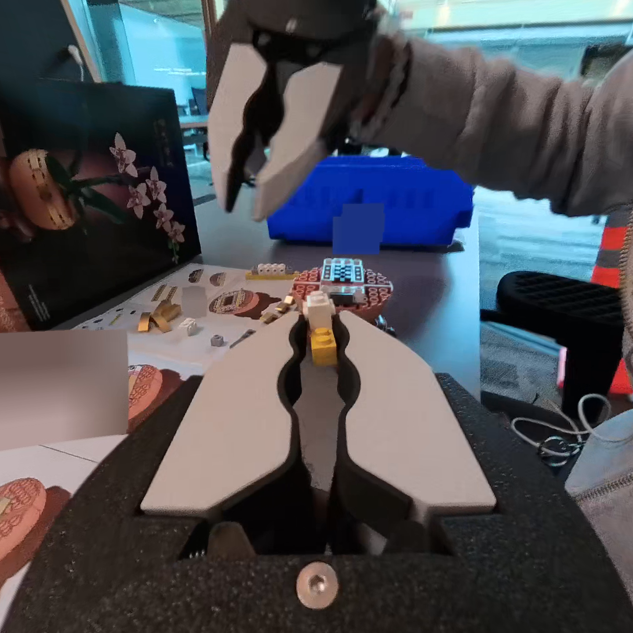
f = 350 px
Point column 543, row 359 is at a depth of 145cm.
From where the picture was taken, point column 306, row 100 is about 21cm away.
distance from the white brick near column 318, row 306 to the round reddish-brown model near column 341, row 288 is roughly 14cm
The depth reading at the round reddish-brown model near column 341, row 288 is 26cm.
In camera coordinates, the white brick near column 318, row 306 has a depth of 12cm.
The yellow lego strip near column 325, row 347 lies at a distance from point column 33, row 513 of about 18cm.
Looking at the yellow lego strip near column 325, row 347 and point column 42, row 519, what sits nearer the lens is the yellow lego strip near column 325, row 347.
